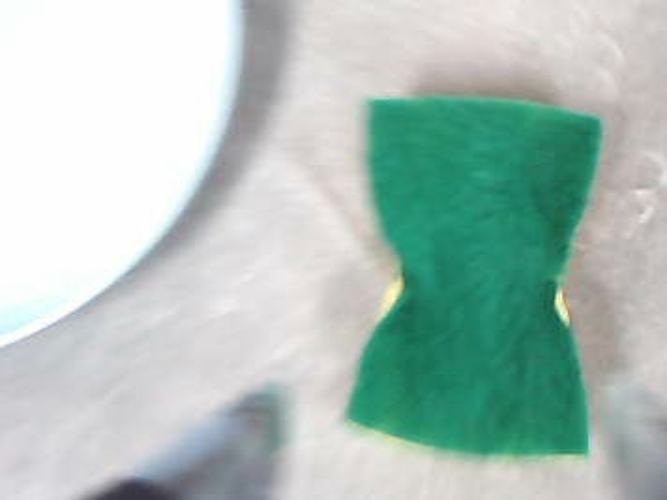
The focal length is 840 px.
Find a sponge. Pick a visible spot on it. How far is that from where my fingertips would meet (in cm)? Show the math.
Where the fingertips would meet: pixel (456, 440), depth: about 12.3 cm
Sponge: pixel (469, 369), depth: about 22.8 cm
Ahead = object depth - fingertip depth = 22.8 - 12.3 = 10.5 cm
Right of the fingertips: about 0.4 cm
Down from the fingertips: about 0.6 cm
Straight-line distance = sqrt(ahead^2 + right^2 + down^2) = sqrt(10.5^2 + 0.4^2 + 0.6^2) = 10.5 cm
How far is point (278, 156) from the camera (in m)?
0.271
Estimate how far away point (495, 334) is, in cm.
22.8
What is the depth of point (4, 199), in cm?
26.8
